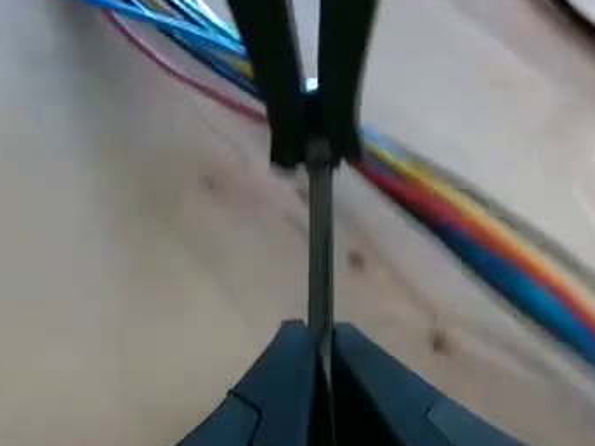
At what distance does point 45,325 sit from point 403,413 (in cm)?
7.7

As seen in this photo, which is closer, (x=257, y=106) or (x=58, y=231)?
(x=58, y=231)

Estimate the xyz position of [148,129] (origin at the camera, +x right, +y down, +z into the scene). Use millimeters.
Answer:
(-37, -23, 138)

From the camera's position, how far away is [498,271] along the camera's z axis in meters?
0.13

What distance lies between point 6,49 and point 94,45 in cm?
2.2

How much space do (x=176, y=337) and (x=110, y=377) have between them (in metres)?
0.01

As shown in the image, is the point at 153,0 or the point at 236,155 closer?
the point at 236,155

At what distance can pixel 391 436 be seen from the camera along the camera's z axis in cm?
6.4

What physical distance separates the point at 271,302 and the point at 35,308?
1.94 inches

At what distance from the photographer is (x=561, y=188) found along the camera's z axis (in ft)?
0.48

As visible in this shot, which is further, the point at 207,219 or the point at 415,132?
the point at 415,132

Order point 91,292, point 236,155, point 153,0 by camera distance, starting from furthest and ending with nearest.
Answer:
point 153,0, point 236,155, point 91,292

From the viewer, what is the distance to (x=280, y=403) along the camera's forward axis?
0.229 ft

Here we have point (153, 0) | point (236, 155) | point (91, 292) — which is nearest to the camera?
point (91, 292)

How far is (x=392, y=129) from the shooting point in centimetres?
14.9

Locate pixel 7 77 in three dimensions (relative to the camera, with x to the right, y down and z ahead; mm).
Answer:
(-73, -37, 139)

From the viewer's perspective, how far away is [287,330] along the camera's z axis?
9.9 cm

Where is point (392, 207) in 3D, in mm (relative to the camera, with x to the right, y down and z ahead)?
(23, -4, 139)

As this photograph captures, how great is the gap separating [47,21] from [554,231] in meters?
0.14

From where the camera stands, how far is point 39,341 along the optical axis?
0.11m

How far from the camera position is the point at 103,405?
0.346 feet

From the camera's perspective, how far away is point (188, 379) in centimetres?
11.0

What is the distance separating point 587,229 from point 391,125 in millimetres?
55
